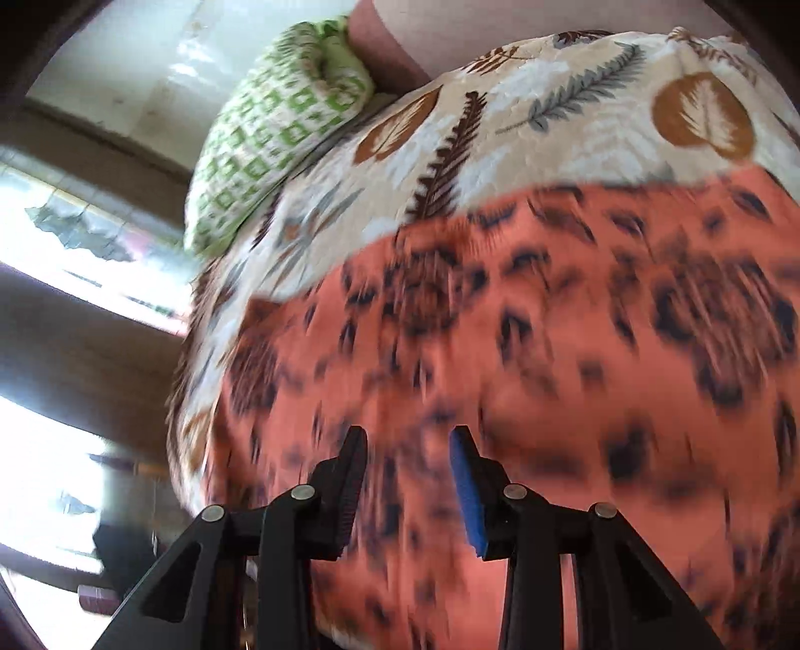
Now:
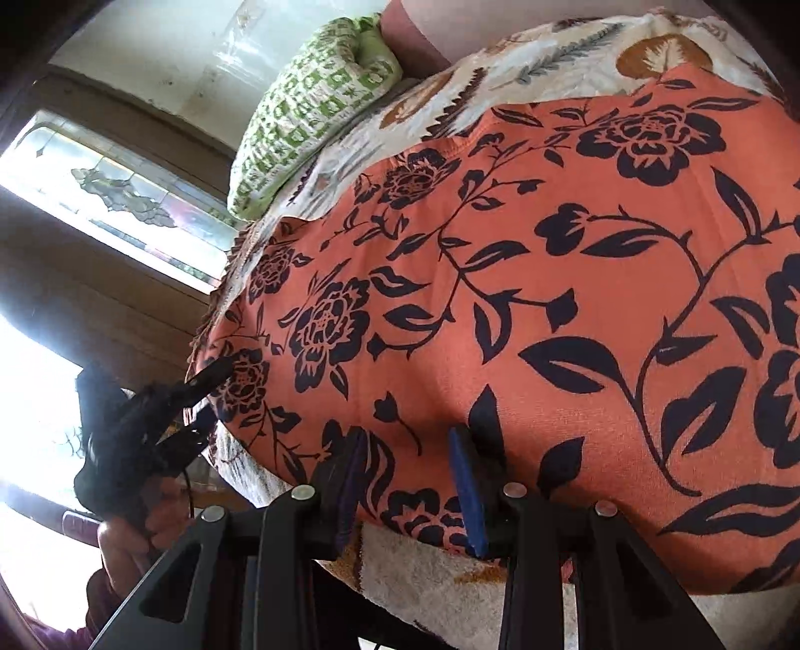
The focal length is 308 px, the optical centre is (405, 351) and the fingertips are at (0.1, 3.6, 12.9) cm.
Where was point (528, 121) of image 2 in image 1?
[577, 229]
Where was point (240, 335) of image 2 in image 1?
[235, 469]
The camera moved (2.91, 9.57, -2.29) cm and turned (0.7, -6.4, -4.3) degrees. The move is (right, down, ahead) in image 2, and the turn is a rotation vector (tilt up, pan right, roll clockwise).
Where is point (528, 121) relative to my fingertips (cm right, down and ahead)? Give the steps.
In image 1: (577, 229)
Lens distortion: too large to triangulate
Estimated depth ≈ 14.9 cm
Right of the camera ≈ 8.2 cm
Down from the camera ≈ -15.3 cm
Offset = (right, down, depth) − fingertips = (8.2, -15.3, 14.9) − (0.1, 3.6, 12.9) = (8.1, -18.9, 2.0) cm
Between the fingers? no
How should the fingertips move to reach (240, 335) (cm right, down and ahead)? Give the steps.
In image 1: (235, 469)
Lens distortion: too large to triangulate
Estimated depth ≈ 25.8 cm
Right of the camera ≈ -15.3 cm
Down from the camera ≈ -1.5 cm
Offset = (right, down, depth) − fingertips = (-15.3, -1.5, 25.8) − (0.1, 3.6, 12.9) = (-15.4, -5.1, 12.9) cm
Between the fingers? no
